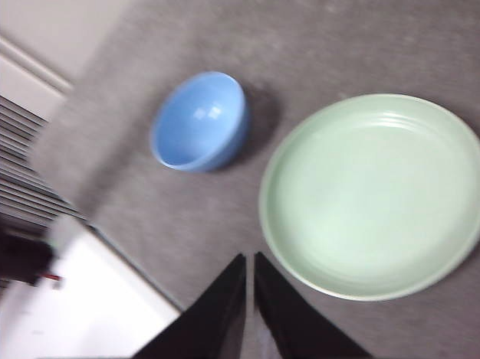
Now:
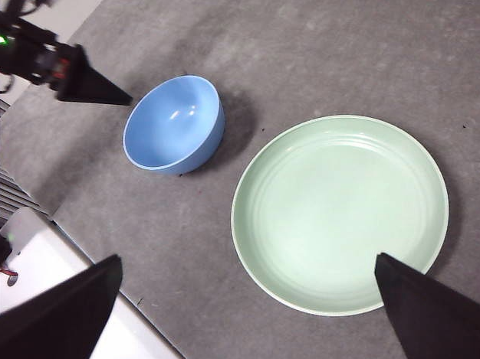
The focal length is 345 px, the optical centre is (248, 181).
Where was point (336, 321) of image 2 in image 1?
[378, 308]
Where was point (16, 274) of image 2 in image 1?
[63, 279]
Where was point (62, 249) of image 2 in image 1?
[102, 251]
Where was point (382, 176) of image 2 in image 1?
[417, 153]
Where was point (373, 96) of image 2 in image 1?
[402, 71]
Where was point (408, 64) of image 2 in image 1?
[437, 35]
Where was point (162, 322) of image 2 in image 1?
hidden
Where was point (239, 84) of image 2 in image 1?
[262, 76]
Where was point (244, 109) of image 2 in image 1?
[268, 100]
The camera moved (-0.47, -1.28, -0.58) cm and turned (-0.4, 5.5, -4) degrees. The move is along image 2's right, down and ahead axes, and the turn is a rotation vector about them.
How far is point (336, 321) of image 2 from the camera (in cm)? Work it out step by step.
Match in image 1: (378, 308)
Lens distortion: small
Corrected for the turn = (378, 308) rotated by (0.4, -5.5, 4) degrees = (332, 309)
Disparity in y = 309 - 321 = -12 px
Pixels from centre = 309 - 181 = 128 px
Depth = (focal length * move down - pixels from centre * move ahead) / disparity = (345 * (-1.28) - 128 * (-0.58)) / (-12) = (-441.6 - (-74.24)) / (-12) = -367.36 / (-12) = 30.6 cm
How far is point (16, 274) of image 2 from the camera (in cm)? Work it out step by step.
Match in image 1: (63, 279)
Lens distortion: small
Corrected for the turn = (63, 279) rotated by (0.4, -5.5, 4) degrees = (11, 267)
Disparity in y = 267 - 274 = -7 px, too small to triangulate
Estimated depth ≈ 47.3 cm
